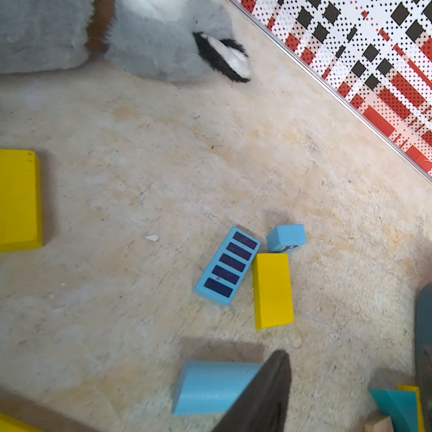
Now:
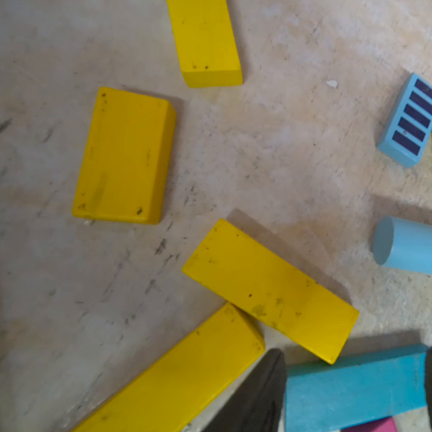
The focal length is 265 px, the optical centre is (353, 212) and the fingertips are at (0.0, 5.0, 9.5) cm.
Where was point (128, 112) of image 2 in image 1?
out of view
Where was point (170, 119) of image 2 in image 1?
out of view
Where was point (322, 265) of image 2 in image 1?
[106, 427]
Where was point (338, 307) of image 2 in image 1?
out of view
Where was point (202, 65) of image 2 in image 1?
out of view
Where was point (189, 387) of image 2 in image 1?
out of view
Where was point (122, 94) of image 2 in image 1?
out of view
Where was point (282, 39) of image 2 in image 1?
[103, 202]
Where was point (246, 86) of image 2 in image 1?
[47, 249]
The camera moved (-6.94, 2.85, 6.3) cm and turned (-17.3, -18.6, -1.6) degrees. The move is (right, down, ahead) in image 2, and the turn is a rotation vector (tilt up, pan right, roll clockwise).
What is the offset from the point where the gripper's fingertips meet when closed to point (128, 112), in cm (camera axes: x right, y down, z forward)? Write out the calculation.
Same point in image 1: out of view, so can't triangulate
Depth ≈ 12.8 cm
Right of the camera ≈ -10.9 cm
Down from the camera ≈ -4.5 cm
From the fingertips = (right, down, depth) - fingertips = (-10.9, -4.5, 12.8) - (0.0, 5.0, 9.5) = (-10.9, -9.5, 3.3) cm
Between the fingers? no
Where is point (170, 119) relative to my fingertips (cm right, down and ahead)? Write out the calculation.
Same point in image 1: out of view, so can't triangulate
Depth ≈ 13.7 cm
Right of the camera ≈ -9.5 cm
Down from the camera ≈ -4.5 cm
From the fingertips = (right, down, depth) - fingertips = (-9.5, -4.5, 13.7) - (0.0, 5.0, 9.5) = (-9.5, -9.5, 4.2) cm
Between the fingers? no
